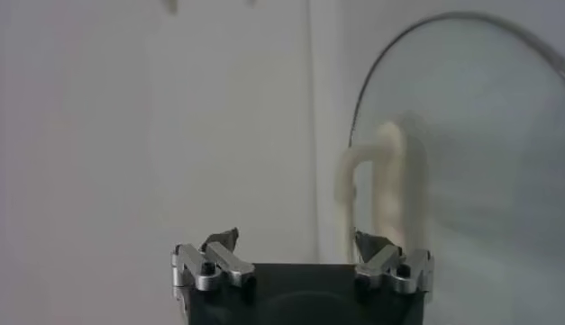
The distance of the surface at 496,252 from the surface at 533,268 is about 2.1 cm.
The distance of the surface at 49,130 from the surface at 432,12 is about 59.7 cm.
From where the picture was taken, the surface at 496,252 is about 17.1 cm away.
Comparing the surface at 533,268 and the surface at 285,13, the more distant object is the surface at 285,13.
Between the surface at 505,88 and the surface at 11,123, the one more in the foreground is the surface at 505,88.
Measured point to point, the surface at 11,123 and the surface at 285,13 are 50.6 cm apart.
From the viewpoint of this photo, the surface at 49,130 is 51.4 cm away.
